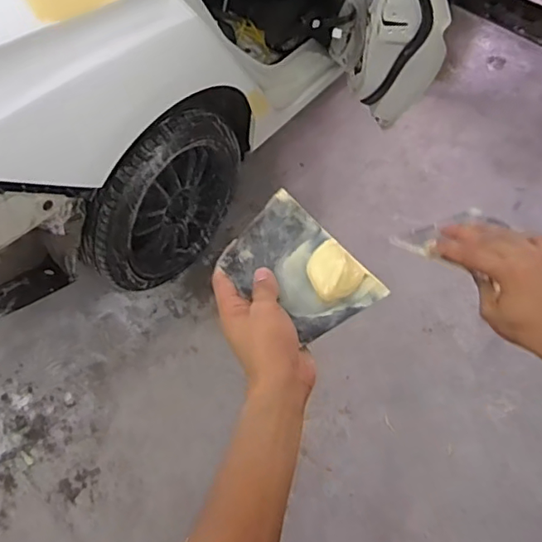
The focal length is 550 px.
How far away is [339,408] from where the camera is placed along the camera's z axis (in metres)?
1.712

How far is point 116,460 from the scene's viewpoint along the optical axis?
1602mm

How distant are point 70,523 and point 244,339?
1.323 meters

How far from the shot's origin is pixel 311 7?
7.018 feet

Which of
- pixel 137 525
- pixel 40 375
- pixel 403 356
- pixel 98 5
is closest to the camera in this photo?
pixel 98 5

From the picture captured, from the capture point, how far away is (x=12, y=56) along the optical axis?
1.036 m

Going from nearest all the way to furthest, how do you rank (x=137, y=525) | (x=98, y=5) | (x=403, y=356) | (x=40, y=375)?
(x=98, y=5)
(x=137, y=525)
(x=40, y=375)
(x=403, y=356)

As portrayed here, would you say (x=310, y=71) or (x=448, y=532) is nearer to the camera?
(x=448, y=532)

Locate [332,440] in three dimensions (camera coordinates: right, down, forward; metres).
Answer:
(0.187, 0.514, 1.658)

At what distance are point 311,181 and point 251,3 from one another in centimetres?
72.2

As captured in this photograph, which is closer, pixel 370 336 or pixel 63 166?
pixel 63 166

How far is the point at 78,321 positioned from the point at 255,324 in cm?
155.2

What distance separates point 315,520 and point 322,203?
1.243m

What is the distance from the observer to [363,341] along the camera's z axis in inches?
76.67

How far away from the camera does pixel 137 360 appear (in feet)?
5.816

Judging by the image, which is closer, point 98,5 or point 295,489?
point 98,5

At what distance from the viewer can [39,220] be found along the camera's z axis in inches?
51.72

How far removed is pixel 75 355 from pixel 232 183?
0.779 m

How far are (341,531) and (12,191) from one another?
121.9 centimetres

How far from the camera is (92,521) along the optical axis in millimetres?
1502

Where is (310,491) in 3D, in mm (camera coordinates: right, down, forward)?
(112, 627, 1557)

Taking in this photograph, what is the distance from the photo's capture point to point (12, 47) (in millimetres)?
1032

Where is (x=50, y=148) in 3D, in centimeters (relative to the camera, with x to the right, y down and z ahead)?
(-47.5, -26.3, 117.6)
